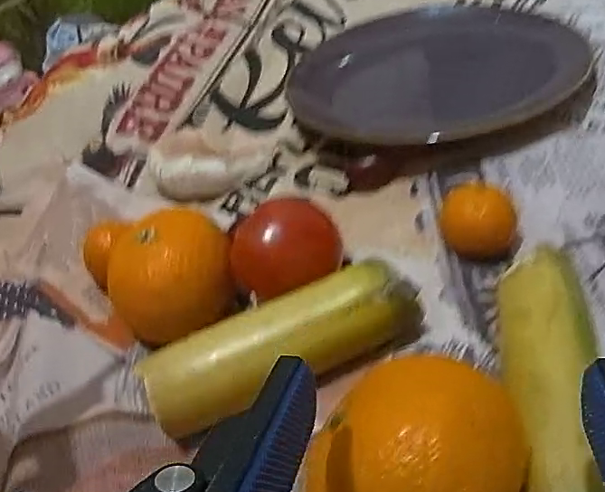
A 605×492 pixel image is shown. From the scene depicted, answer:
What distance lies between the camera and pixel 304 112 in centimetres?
31.2

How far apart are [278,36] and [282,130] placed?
0.125 meters

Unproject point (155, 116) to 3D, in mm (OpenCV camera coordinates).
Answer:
(-115, -96, 410)

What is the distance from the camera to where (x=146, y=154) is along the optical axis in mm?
389

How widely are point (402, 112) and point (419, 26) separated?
105 millimetres

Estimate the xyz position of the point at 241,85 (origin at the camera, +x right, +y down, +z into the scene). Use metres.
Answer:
(-0.048, -0.116, 0.399)

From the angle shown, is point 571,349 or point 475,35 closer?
point 571,349

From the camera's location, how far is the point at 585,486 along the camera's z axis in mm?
130

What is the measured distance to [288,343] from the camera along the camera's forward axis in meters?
0.198

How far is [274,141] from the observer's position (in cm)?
33.8

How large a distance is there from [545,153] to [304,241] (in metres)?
0.132

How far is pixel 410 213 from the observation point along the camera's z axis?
260mm

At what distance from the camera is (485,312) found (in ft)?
0.697

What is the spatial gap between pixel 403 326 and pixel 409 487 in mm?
88

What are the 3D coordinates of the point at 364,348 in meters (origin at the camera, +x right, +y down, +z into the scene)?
(0.022, 0.038, 0.206)

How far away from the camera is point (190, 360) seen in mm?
200

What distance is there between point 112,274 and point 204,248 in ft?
0.161

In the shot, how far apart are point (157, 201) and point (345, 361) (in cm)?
18.6

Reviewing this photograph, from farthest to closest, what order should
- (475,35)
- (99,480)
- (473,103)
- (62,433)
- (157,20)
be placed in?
(157,20) → (475,35) → (473,103) → (62,433) → (99,480)

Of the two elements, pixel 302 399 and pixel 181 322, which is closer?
pixel 302 399

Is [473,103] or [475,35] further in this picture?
[475,35]

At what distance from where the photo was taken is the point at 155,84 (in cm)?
42.2

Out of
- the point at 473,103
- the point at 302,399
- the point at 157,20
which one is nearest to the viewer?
the point at 302,399
